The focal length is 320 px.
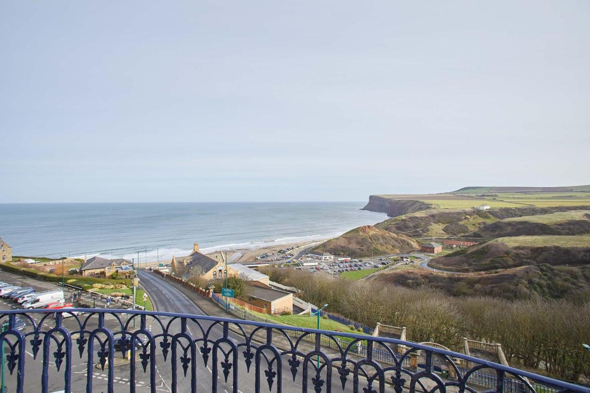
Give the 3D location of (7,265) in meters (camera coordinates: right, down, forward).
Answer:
(-38.25, 9.13, 43.06)

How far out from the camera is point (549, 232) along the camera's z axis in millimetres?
66188

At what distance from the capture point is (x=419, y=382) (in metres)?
3.03

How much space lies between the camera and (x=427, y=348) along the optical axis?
111 inches

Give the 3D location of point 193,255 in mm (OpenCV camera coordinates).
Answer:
(-17327, 9980, 55250)

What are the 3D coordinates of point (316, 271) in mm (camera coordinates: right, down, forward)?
(4085, 14019, 60469)

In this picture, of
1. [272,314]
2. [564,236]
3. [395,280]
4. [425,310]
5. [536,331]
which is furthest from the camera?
[564,236]

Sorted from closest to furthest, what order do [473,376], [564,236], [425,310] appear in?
[473,376] < [425,310] < [564,236]

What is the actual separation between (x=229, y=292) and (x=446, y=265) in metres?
42.9

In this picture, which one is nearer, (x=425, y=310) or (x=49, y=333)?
(x=49, y=333)

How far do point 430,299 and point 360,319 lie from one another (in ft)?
21.5

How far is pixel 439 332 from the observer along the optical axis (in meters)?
24.6

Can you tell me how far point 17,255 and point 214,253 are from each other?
41.7 metres

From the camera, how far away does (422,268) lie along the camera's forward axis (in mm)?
55094

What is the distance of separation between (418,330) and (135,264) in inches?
2160

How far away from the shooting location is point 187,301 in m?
32.1

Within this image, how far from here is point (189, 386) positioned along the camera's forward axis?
15094mm

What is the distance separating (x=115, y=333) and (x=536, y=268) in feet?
169

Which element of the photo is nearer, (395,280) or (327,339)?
(327,339)

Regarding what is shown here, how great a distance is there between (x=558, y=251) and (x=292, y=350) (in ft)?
191

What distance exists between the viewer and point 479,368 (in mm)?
2688

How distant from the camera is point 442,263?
58062 millimetres

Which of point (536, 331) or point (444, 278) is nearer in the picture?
point (536, 331)
